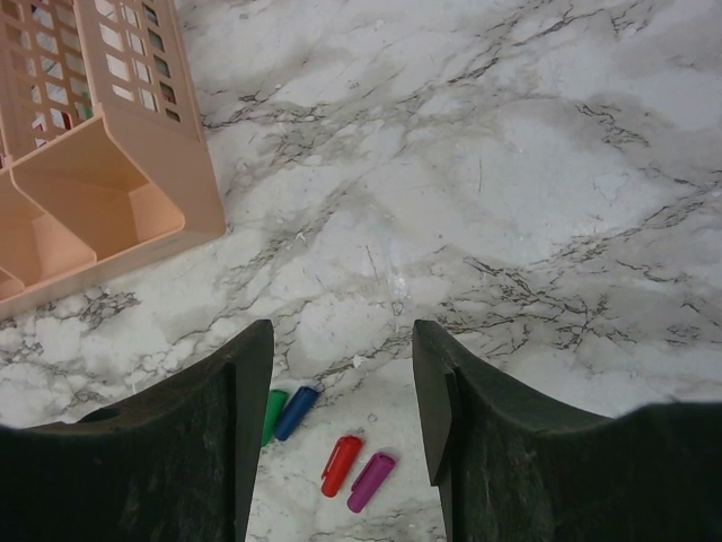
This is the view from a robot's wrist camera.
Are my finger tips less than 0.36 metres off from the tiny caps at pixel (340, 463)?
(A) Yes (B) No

(A)

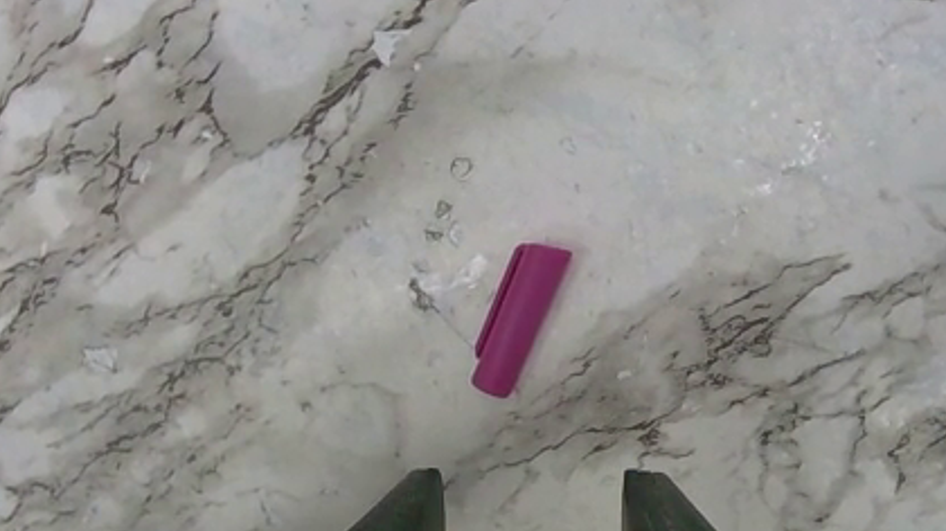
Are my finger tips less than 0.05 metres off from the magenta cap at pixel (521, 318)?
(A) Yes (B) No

(B)

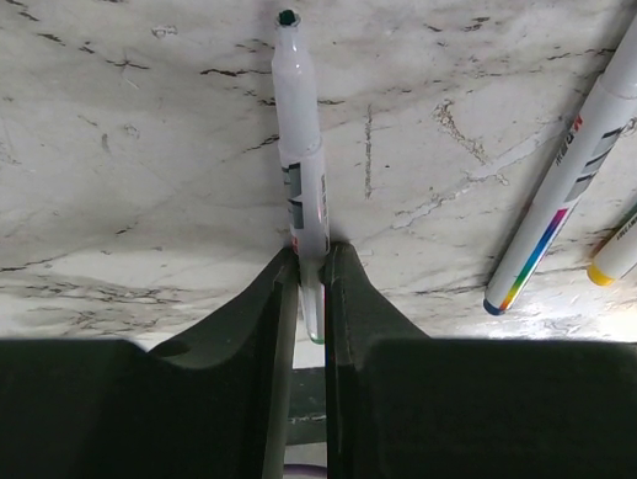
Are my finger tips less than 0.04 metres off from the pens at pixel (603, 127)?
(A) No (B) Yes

(A)

